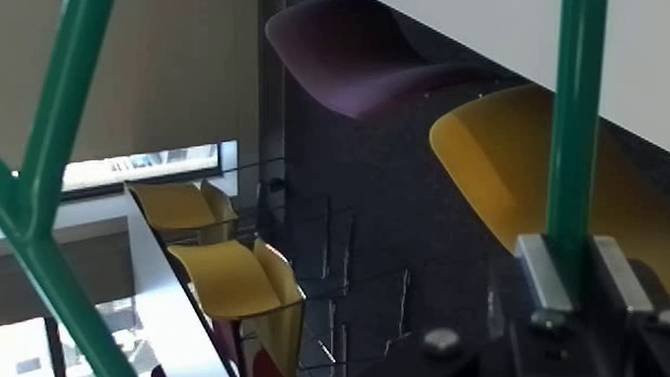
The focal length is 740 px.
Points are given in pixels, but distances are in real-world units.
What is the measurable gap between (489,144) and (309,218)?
2.47 metres

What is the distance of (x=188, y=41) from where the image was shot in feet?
11.04

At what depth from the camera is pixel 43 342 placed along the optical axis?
12.834ft

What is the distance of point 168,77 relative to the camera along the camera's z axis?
3382 mm

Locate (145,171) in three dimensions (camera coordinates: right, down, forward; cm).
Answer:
(-91.3, -8.1, 376.8)

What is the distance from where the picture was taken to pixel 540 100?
3.309ft

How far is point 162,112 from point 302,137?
642 millimetres

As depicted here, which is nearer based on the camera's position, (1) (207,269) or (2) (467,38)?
(2) (467,38)

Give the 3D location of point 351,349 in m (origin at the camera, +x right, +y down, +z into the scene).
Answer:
(0.077, 0.702, 3.237)

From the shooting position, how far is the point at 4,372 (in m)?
3.88

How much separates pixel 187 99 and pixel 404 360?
3445 millimetres

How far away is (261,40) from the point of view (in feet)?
11.51

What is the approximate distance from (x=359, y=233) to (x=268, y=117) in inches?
35.87

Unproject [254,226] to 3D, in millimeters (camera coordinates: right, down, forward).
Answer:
(-393, 195, 3809)

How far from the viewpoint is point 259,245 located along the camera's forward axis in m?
2.73

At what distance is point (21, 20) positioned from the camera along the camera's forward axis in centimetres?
305.0

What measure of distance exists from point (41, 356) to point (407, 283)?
2.19 m

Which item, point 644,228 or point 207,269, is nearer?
point 644,228

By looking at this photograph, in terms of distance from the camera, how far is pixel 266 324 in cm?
268.4

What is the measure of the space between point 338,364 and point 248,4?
5.492 feet
